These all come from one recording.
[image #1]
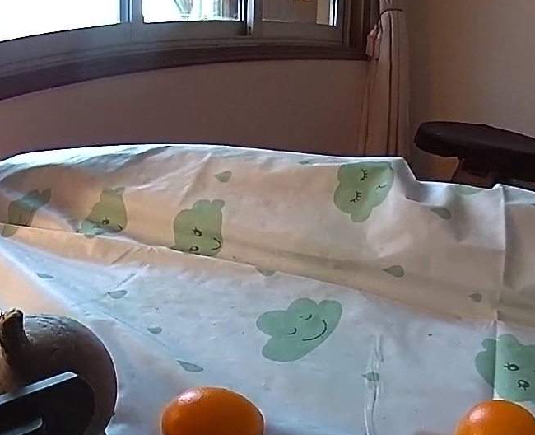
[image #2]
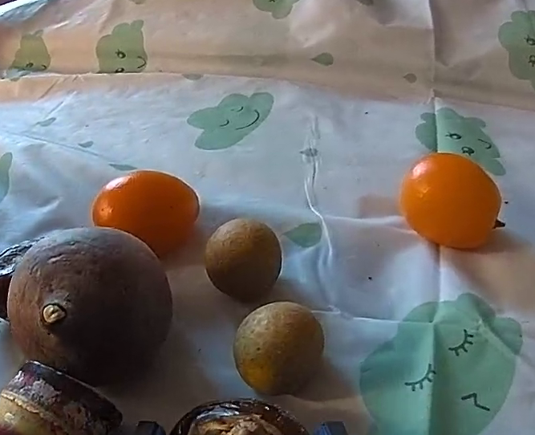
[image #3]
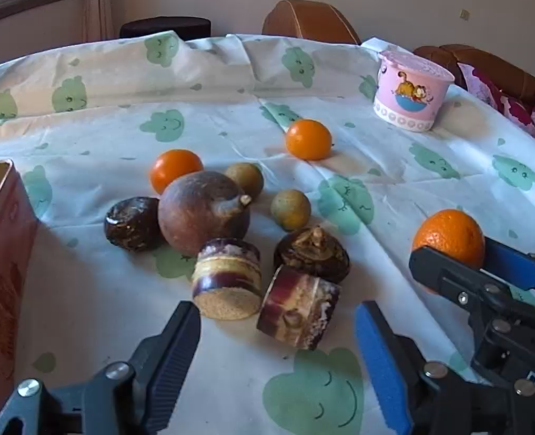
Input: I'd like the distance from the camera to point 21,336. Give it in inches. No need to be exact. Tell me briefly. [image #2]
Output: Roughly 5 inches from the viewpoint.
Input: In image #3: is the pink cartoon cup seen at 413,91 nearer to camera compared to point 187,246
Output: nope
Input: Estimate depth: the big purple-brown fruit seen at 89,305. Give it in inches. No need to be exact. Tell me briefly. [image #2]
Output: Roughly 5 inches.
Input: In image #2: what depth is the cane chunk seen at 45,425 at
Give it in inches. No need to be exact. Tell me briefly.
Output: 4 inches from the camera.
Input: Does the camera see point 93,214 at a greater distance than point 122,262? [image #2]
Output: yep
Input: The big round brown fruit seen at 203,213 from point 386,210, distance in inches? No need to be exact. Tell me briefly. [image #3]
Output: Looks like 6 inches.
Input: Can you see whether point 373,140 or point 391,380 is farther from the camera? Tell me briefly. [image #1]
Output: Point 373,140 sits farther back.
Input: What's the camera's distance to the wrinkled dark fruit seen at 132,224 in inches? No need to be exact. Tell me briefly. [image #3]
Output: Maybe 6 inches.
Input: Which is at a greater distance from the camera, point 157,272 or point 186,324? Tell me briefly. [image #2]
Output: Point 186,324.
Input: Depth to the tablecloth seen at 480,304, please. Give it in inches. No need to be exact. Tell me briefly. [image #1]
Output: Estimated at 12 inches.
